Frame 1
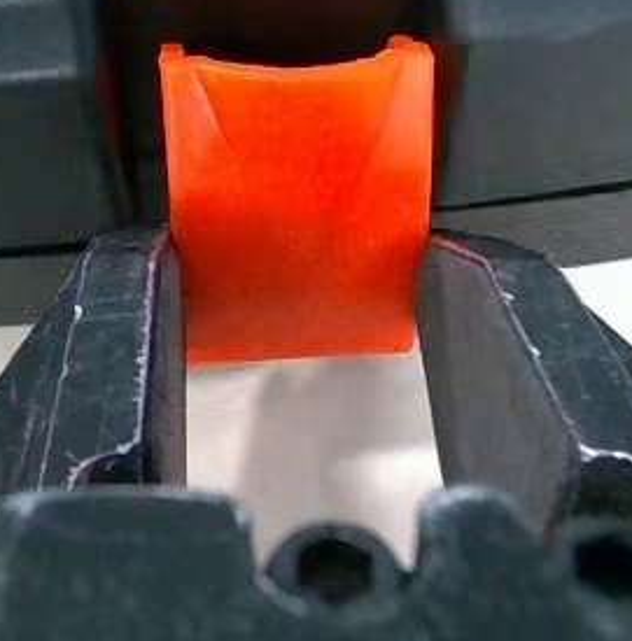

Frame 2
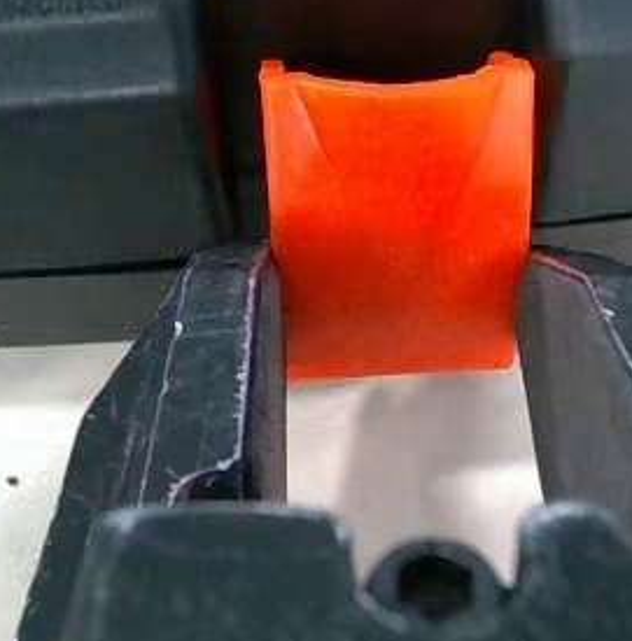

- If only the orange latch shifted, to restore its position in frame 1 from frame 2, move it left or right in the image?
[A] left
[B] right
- A
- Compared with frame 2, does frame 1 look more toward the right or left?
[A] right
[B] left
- A
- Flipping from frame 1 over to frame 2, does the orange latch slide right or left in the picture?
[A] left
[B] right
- B
